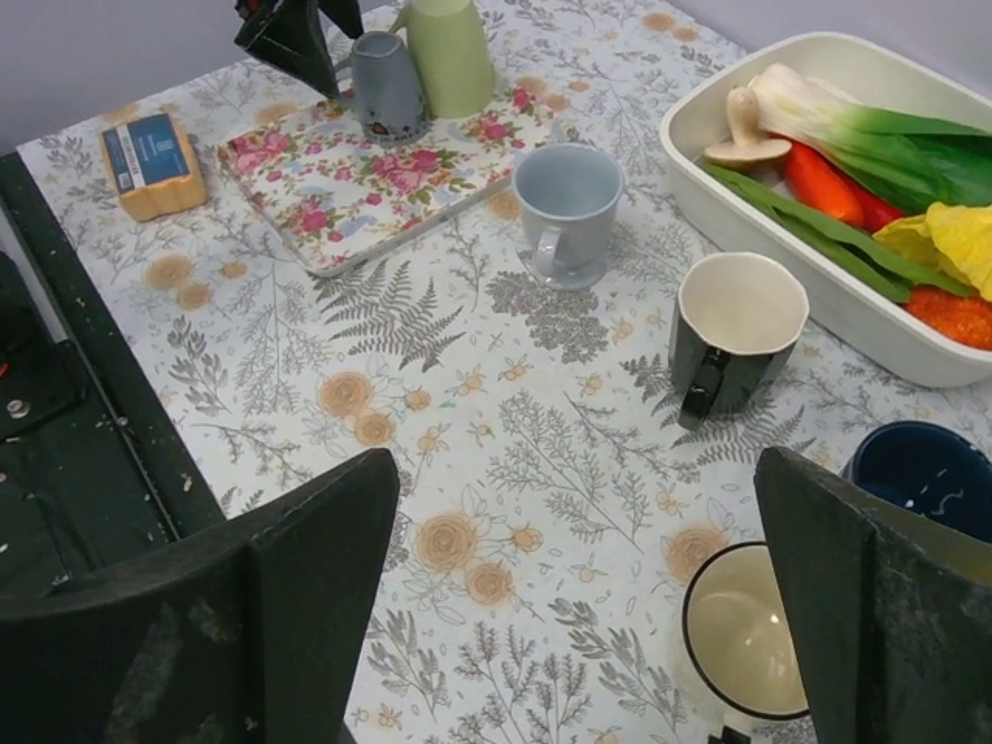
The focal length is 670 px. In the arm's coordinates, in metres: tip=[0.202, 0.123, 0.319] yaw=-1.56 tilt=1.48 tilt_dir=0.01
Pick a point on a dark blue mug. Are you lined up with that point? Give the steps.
Dark blue mug: pixel (918, 465)
Spot straight below the gripper: (566, 698)
Gap right in the picture ≈ 0.225 m
Gap up in the picture ≈ 0.130 m
Picture right, in the arm's axes = (cos(yaw), sin(yaw)) = (cos(-1.56), sin(-1.56)) = (0.011, -1.000)
Picture up, in the arm's axes = (-sin(yaw), cos(yaw)) = (1.000, 0.011)
Move = gap right · picture right + gap up · picture up = 0.225 · (0.011, -1.000) + 0.130 · (1.000, 0.011) = (0.132, -0.224) m
Target = tip + move = (0.202, 0.123) + (0.132, -0.224) = (0.334, -0.101) m
Length of the move = √(0.132² + (-0.224)²) = 0.260 m
Lined up (within 0.02 m)? 0.260 ≥ 0.02, so no
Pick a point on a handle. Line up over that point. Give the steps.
Handle: pixel (702, 388)
Spot straight below the gripper: (566, 698)
Gap right in the picture ≈ 0.080 m
Gap up in the picture ≈ 0.156 m
Picture right, in the arm's axes = (cos(yaw), sin(yaw)) = (cos(-1.56), sin(-1.56)) = (0.011, -1.000)
Picture up, in the arm's axes = (-sin(yaw), cos(yaw)) = (1.000, 0.011)
Move = gap right · picture right + gap up · picture up = 0.080 · (0.011, -1.000) + 0.156 · (1.000, 0.011) = (0.157, -0.078) m
Target = tip + move = (0.202, 0.123) + (0.157, -0.078) = (0.359, 0.045) m
Length of the move = √(0.157² + (-0.078)²) = 0.175 m
Already lined up (within 0.02 m)? 0.175 ≥ 0.02, so no
